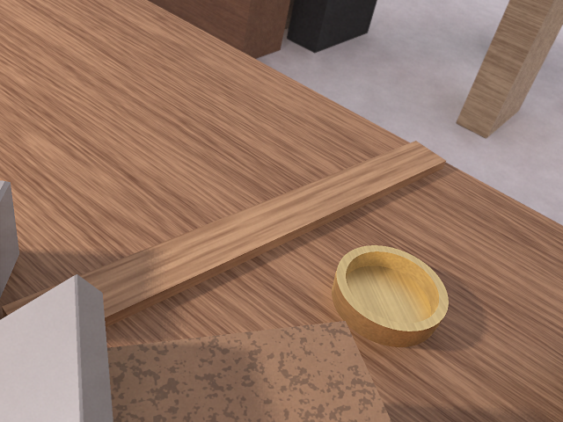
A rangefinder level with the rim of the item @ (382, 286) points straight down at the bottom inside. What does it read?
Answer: roughly 0.9 centimeters
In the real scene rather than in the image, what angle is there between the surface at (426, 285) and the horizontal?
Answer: roughly 86°
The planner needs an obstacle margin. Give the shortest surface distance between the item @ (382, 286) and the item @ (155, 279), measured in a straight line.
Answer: roughly 2.8 centimeters
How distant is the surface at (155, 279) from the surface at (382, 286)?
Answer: roughly 10.2 centimeters
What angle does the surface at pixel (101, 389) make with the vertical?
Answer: roughly 38°
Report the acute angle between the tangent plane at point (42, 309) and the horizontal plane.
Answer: roughly 38°
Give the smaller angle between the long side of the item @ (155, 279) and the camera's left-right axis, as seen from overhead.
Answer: roughly 42°
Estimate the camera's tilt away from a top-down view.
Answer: roughly 52°
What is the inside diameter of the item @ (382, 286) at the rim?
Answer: roughly 4.2 centimeters
